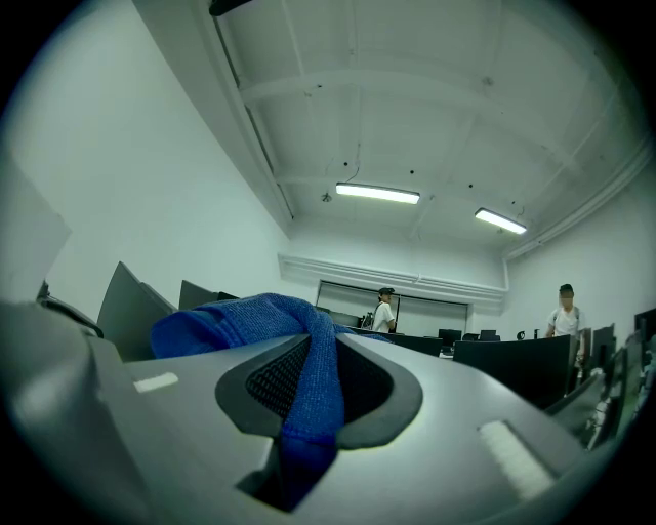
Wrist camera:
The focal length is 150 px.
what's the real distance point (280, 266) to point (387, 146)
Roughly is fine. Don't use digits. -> two hundred eighty-eight centimetres
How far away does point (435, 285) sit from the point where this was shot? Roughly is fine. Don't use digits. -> two hundred fifty centimetres
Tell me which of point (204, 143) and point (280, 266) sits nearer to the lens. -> point (204, 143)
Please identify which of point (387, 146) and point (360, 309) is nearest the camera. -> point (387, 146)
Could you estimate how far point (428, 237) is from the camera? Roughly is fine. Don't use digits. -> two hundred ninety-five centimetres
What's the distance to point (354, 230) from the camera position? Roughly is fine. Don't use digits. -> three hundred thirty centimetres
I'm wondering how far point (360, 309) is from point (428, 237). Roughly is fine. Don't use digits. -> two hundred eleven centimetres
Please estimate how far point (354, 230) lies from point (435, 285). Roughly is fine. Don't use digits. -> one hundred ninety-six centimetres
